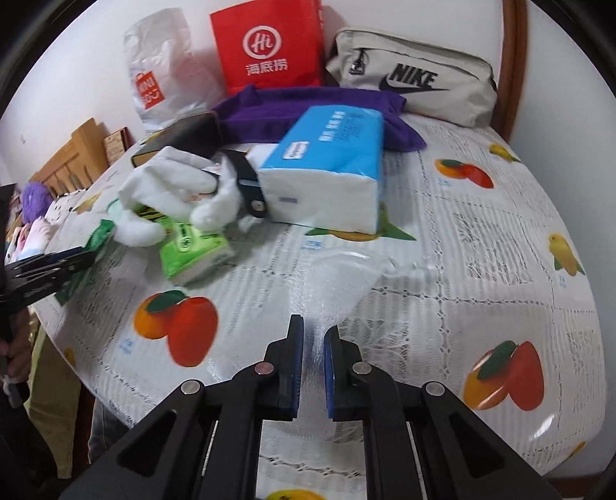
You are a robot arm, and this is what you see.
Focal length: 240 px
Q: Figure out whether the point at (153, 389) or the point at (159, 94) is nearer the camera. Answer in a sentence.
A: Of the point at (159, 94) and the point at (153, 389), the one in front from the camera's view is the point at (153, 389).
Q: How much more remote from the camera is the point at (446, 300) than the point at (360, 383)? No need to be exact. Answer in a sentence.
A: The point at (446, 300) sits deeper in the scene than the point at (360, 383), by 3 in.
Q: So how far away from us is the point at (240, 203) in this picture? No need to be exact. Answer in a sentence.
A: The z-distance from the camera to the point at (240, 203) is 7 in.
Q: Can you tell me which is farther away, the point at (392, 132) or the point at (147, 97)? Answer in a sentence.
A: When the point at (392, 132) and the point at (147, 97) are compared by camera distance, the farther is the point at (147, 97).
